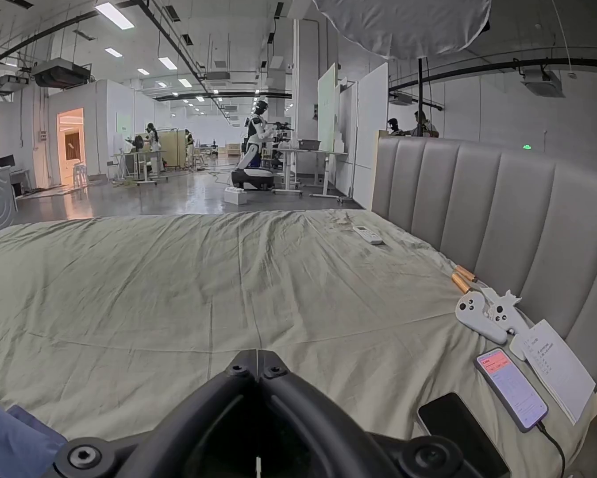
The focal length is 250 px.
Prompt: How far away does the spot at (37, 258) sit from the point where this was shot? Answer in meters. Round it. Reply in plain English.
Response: The estimated depth of the spot at (37, 258) from the camera is 0.5 m.

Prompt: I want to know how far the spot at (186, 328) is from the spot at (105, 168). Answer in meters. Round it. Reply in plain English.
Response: The segment joining the spot at (186, 328) and the spot at (105, 168) has a length of 7.3 m.

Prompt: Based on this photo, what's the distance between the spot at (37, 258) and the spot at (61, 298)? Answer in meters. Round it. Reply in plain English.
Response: The direct distance between the spot at (37, 258) and the spot at (61, 298) works out to 0.3 m.

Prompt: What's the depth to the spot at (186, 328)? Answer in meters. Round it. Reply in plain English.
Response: From the lens, the spot at (186, 328) is about 0.4 m away.

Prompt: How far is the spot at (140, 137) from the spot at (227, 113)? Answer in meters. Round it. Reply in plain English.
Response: Measured in 3D, the distance from the spot at (140, 137) to the spot at (227, 113) is 2.6 m.

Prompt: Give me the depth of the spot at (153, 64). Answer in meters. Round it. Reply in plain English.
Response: The range from the camera to the spot at (153, 64) is 5.4 m.

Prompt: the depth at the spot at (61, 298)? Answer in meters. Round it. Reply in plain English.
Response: Relative to the camera, the spot at (61, 298) sits at a depth of 0.4 m.

